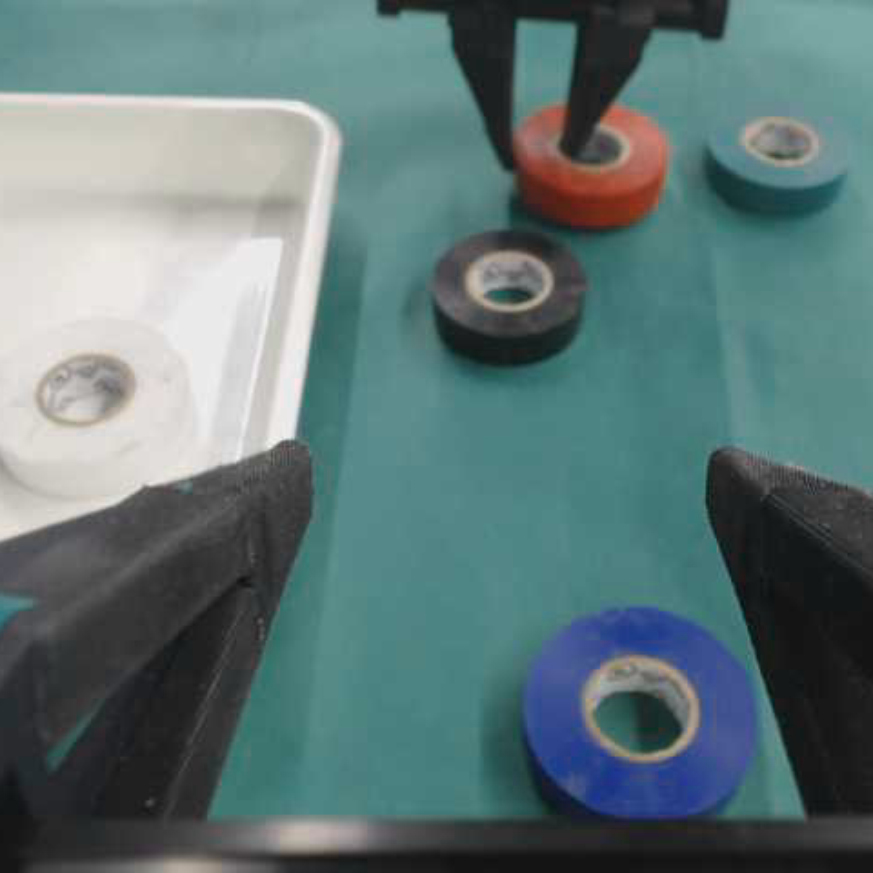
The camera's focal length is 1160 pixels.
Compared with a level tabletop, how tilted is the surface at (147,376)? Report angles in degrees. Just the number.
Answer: 5
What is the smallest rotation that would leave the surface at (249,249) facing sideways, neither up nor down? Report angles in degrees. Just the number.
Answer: 89
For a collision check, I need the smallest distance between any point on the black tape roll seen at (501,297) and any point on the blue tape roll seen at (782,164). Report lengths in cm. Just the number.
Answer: 9.9
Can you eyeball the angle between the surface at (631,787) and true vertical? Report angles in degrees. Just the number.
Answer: 89
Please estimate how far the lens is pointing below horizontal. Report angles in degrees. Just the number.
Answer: 51
